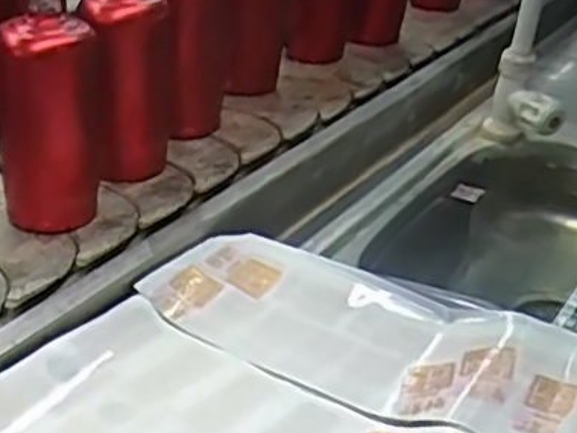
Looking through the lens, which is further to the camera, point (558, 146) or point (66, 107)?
point (558, 146)

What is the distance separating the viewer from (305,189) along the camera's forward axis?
0.931 m

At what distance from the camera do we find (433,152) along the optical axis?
3.226 feet

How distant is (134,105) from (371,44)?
20.73 inches

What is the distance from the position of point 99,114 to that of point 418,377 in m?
0.357

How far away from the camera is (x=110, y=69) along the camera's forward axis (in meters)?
0.757

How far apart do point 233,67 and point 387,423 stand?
578mm

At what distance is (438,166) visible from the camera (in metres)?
0.975

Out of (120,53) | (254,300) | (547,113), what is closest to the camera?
(254,300)

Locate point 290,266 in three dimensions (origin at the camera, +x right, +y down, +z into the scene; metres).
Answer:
(0.001, 0.040, 0.707)

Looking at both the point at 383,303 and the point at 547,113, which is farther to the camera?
the point at 547,113

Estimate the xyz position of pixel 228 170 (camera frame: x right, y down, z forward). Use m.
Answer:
(-0.058, -0.044, 0.855)

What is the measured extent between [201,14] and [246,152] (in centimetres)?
14.7

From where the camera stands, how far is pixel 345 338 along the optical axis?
0.648 meters

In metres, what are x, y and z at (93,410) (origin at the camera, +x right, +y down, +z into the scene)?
(-0.123, 0.123, 0.553)

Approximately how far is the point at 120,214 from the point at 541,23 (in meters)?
1.009

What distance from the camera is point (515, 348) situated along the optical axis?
59.7 cm

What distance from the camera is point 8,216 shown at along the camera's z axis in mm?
731

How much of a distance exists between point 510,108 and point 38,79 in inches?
21.42

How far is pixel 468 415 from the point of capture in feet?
1.765

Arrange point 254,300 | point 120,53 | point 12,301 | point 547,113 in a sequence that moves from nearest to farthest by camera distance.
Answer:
1. point 12,301
2. point 254,300
3. point 120,53
4. point 547,113

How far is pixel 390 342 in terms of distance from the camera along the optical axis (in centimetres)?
64.6

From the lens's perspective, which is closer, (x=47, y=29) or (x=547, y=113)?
(x=47, y=29)
